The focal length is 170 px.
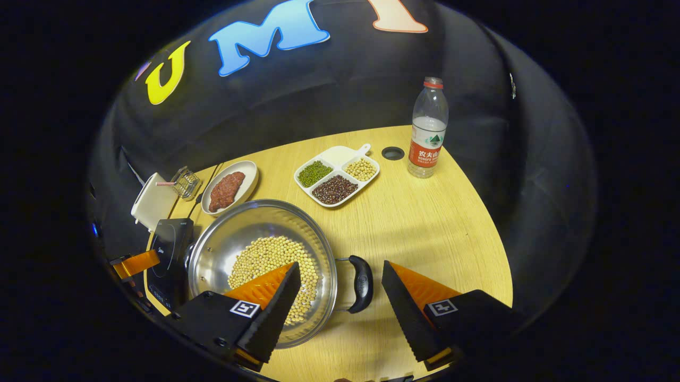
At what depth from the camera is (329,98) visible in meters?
0.435

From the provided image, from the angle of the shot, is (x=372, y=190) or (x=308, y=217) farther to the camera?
(x=372, y=190)

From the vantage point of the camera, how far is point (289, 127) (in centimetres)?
50.6

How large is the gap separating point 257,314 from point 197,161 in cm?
82.4

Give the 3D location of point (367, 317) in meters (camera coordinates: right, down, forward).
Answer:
(0.036, 0.191, 0.174)

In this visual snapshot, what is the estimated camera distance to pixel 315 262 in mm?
246

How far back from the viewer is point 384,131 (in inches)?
19.33

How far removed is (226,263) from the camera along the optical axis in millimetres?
253

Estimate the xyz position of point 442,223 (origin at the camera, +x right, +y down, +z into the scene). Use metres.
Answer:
(0.170, 0.054, 0.247)

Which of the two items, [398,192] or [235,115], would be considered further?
[235,115]

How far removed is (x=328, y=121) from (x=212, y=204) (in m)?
0.455

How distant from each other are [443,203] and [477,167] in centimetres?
49.8

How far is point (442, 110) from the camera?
0.629 ft

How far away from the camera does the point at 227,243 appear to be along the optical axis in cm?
26.8

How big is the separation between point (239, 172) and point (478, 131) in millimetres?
839

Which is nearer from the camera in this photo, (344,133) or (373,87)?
(373,87)

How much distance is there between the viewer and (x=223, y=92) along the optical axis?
0.354 m

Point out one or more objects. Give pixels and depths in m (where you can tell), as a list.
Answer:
- water bottle [427, 132]
- divided white dish [337, 175]: 0.365 m
- yellow wooden tabletop [425, 223]: 0.257 m
- steel pot [249, 233]: 0.287 m
